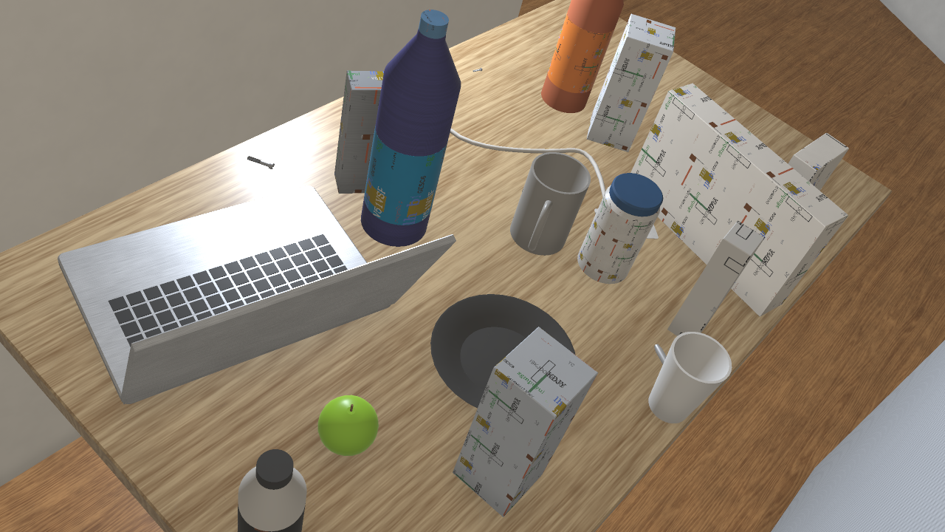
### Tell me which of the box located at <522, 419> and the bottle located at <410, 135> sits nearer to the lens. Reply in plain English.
From the camera's viewpoint, the closer of the box located at <522, 419> and the bottle located at <410, 135> is the box.

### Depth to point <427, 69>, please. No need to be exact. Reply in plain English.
Point <427, 69> sits 92 centimeters from the camera.

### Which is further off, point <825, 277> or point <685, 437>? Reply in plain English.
Depth comparison of point <825, 277> and point <685, 437>: the farther is point <825, 277>.

